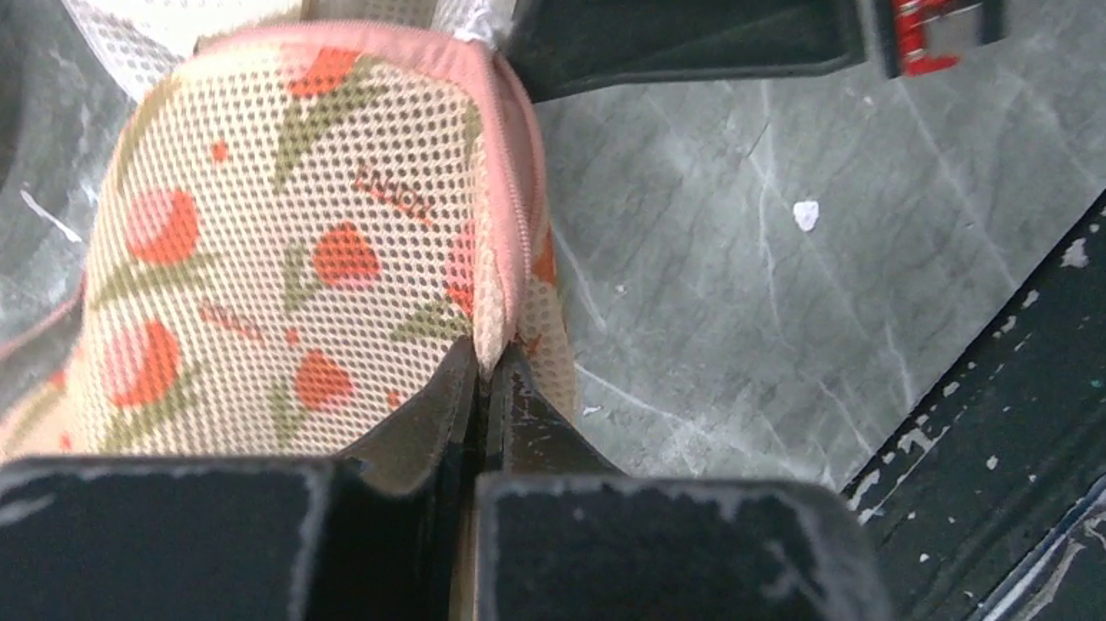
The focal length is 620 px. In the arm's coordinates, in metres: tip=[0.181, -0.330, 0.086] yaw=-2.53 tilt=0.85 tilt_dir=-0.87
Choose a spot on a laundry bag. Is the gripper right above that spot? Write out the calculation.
Laundry bag: at (301, 263)
Going straight down, the gripper lands at: (522, 321)
Gap right in the image: about -0.055 m
Gap up in the image: about 0.020 m
Image right, in the arm's axes = (cos(yaw), sin(yaw)) = (cos(-2.53), sin(-2.53)) = (-0.819, -0.574)
Image up, in the arm's axes = (-sin(yaw), cos(yaw)) = (0.574, -0.819)
Move = gap right * image right + gap up * image up = -0.055 * (-0.819, -0.574) + 0.020 * (0.574, -0.819) = (0.057, 0.015) m
Target = tip + move = (0.181, -0.330) + (0.057, 0.015) = (0.238, -0.315) m
Length of the move = sqrt(0.057^2 + 0.015^2) = 0.059 m
Lined up (within 0.02 m)? 0.059 >= 0.02, so no
